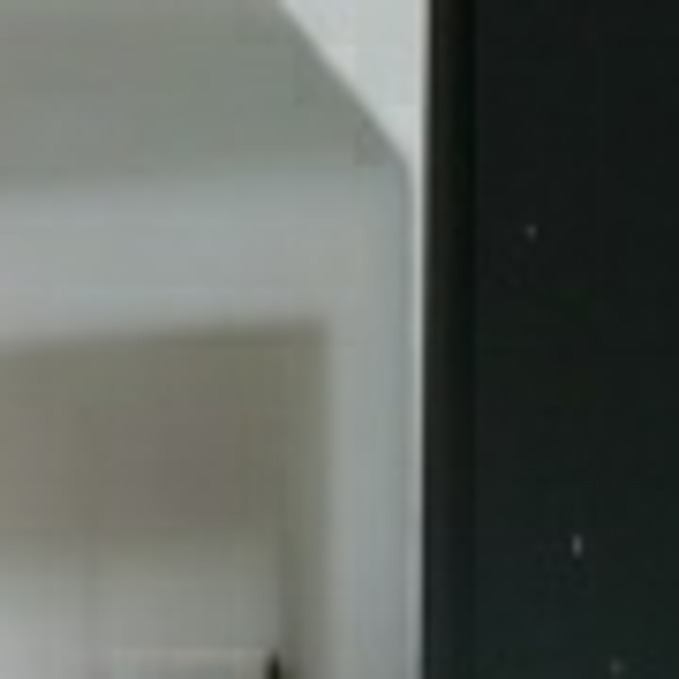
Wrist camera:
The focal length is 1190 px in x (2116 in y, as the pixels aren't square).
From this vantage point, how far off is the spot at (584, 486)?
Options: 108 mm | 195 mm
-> 195 mm
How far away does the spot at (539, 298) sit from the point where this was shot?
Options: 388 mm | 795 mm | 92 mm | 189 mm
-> 189 mm
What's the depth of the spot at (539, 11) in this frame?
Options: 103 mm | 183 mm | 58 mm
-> 183 mm
